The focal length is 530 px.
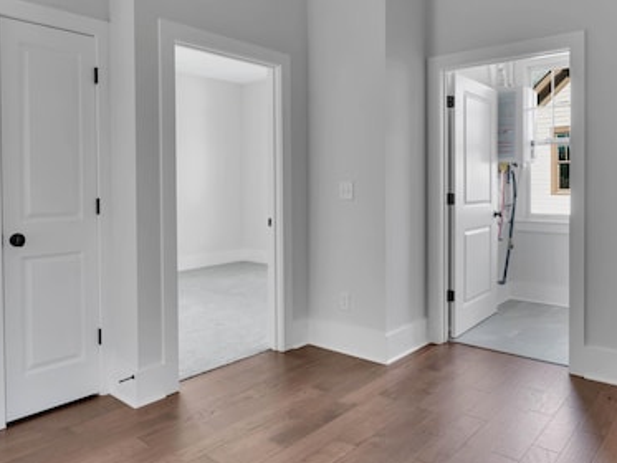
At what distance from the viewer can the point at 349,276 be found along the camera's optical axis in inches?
145

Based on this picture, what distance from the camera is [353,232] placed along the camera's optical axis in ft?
11.9

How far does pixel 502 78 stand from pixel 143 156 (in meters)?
3.55

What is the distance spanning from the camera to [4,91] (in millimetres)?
2672

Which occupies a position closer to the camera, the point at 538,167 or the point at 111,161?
the point at 111,161

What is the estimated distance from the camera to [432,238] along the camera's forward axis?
3785 mm

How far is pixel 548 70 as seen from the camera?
4901 mm

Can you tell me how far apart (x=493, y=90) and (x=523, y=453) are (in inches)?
118

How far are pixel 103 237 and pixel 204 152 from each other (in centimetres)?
470

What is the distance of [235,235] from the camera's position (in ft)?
26.4

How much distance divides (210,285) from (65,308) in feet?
10.9

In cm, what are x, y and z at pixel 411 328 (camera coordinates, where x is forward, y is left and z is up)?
(371, -72, -67)

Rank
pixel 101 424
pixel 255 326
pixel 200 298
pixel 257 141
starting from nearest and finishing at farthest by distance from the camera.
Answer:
pixel 101 424 < pixel 255 326 < pixel 200 298 < pixel 257 141

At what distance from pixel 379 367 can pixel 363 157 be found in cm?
136

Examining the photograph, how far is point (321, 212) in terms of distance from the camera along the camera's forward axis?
12.5 ft

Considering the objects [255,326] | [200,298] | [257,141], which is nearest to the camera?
[255,326]

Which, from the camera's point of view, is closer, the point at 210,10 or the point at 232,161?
the point at 210,10

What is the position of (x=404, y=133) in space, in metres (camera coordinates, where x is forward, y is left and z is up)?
(3.57, -0.66, 0.68)

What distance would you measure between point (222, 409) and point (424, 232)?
1.81 metres

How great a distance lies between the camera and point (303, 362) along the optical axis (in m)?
3.57

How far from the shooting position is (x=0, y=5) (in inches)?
102

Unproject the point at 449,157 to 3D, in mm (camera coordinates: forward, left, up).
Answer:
(3747, -1021, 534)

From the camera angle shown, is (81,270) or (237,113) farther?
(237,113)
